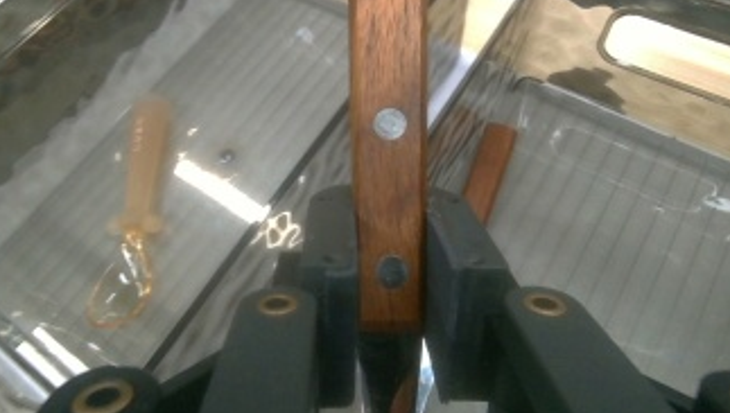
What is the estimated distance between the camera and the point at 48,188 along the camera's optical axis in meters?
0.26

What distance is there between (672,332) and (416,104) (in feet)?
0.65

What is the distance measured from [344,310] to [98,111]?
25.6 centimetres

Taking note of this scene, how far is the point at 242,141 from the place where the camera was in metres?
0.27

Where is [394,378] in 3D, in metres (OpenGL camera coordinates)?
(0.005, -0.029, -0.084)

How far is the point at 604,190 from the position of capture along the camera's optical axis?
244mm

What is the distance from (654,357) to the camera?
21.2cm

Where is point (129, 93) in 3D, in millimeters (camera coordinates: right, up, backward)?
(-138, 66, -278)

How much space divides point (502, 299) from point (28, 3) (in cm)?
27.1

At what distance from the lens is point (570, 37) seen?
243mm

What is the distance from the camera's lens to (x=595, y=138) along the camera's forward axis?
257mm

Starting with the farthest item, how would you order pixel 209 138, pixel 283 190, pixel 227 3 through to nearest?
pixel 227 3
pixel 209 138
pixel 283 190

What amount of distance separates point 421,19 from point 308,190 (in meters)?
0.12

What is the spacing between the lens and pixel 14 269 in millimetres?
243

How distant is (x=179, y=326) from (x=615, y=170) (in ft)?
0.70

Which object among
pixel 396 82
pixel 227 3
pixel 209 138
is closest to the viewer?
pixel 396 82

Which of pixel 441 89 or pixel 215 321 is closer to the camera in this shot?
pixel 215 321

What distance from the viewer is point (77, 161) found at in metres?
0.27

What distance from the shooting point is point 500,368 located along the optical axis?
7.1 cm

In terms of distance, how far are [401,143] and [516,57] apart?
0.631ft

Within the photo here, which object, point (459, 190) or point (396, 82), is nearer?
point (396, 82)

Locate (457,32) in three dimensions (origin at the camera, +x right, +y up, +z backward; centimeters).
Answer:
(4.8, 9.1, -25.7)

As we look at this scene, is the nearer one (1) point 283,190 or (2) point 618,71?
(1) point 283,190
